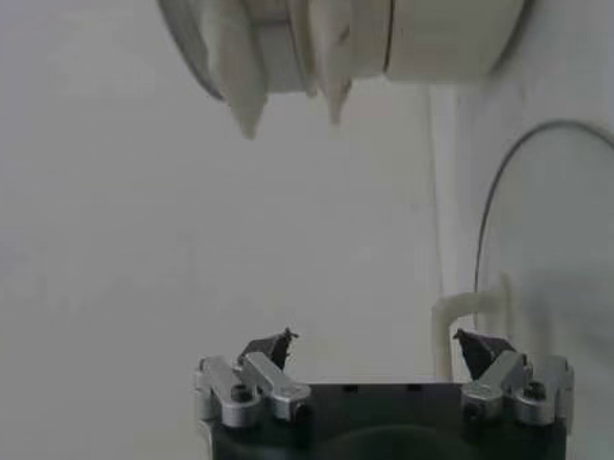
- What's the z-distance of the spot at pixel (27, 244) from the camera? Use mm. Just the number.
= 610
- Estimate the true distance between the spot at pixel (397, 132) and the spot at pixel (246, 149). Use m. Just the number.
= 0.207
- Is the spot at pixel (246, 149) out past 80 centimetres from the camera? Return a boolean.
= false
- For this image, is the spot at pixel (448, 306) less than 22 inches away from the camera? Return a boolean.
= true
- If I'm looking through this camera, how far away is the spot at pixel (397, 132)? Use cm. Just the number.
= 60.4
